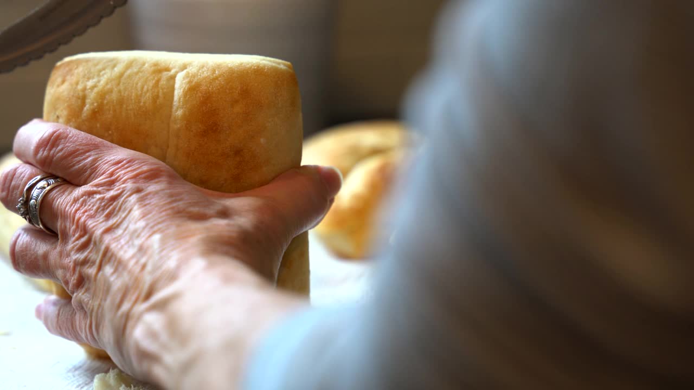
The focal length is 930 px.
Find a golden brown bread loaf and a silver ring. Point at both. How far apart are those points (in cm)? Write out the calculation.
Golden brown bread loaf: pixel (191, 120), depth: about 37.4 cm
Silver ring: pixel (39, 199), depth: about 36.4 cm
Difference in the image plane: about 6.6 cm
Depth difference = 37.4 - 36.4 = 1.0 cm
Distance = sqrt(difference in the image plane^2 + depth difference^2) = sqrt(6.6^2 + 1.0^2) = 6.7 cm
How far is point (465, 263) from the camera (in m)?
0.23
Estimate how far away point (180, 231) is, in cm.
32.3
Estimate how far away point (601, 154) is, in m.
0.22
